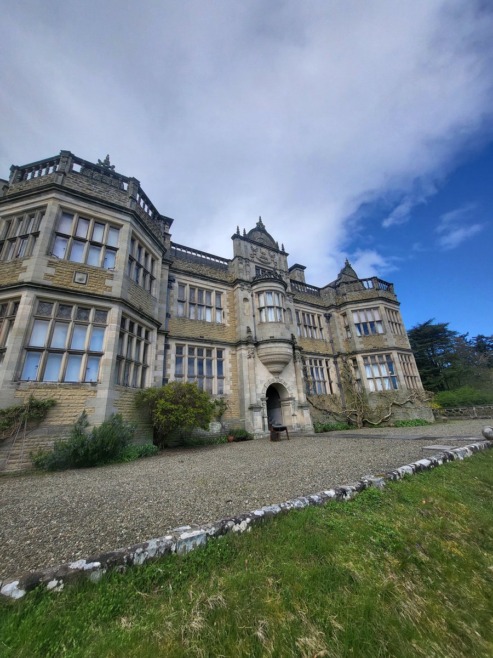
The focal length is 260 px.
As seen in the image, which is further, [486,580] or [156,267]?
[156,267]

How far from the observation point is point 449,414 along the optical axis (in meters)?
19.9

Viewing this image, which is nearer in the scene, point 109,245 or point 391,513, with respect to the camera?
point 391,513

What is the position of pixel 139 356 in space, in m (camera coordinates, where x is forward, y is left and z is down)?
(10.76, 4.50, 1.16)

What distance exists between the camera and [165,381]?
12188mm

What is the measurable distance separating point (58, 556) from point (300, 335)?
17980 millimetres

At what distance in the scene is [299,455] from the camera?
23.4 ft

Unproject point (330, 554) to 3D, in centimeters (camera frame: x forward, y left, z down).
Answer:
(237, -77, 209)

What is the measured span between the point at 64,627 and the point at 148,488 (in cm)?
306

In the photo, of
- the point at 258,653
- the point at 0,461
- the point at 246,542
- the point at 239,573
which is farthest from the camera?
the point at 0,461

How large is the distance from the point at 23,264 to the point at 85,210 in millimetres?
3157

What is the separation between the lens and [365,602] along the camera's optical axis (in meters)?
1.81

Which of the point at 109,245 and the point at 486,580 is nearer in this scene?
the point at 486,580

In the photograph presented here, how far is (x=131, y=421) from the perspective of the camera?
921 centimetres

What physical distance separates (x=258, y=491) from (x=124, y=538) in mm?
2037

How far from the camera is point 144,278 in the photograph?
1205 cm

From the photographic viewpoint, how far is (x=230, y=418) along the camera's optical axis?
1343cm

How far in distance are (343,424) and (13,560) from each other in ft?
58.2

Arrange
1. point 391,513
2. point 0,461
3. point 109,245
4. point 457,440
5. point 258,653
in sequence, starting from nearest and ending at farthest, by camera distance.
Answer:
point 258,653, point 391,513, point 0,461, point 457,440, point 109,245

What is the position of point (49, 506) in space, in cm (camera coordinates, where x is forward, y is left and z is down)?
(384, 296, 266)

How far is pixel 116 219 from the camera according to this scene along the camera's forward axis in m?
10.8

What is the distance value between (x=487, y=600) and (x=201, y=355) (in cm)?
1282

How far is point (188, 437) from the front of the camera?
11.4 m
